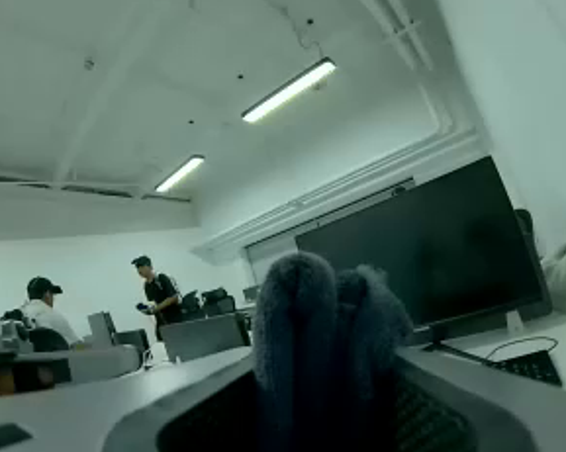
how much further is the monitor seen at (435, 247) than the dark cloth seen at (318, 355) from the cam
by 57.6 cm
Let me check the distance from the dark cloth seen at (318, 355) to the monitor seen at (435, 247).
I get 67.9 cm.
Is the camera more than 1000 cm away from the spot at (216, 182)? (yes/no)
no
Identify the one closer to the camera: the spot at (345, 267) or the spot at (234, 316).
The spot at (345, 267) is the nearer one.
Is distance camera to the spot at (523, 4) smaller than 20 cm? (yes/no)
no
